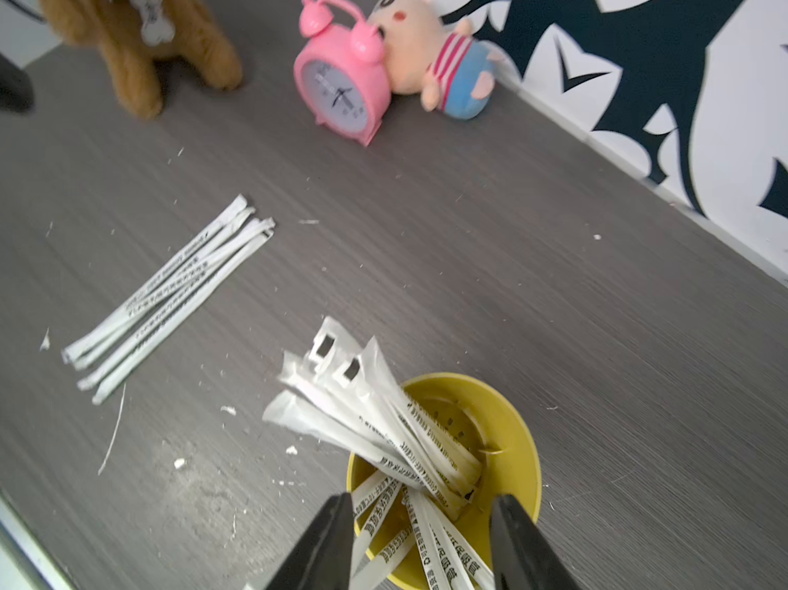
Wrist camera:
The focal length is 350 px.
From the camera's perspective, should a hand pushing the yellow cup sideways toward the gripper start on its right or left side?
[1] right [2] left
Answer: [1] right
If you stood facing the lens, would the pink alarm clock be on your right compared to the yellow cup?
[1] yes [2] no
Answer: [1] yes
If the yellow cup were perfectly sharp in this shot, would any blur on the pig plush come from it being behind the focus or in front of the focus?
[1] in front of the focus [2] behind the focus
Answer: [2] behind the focus
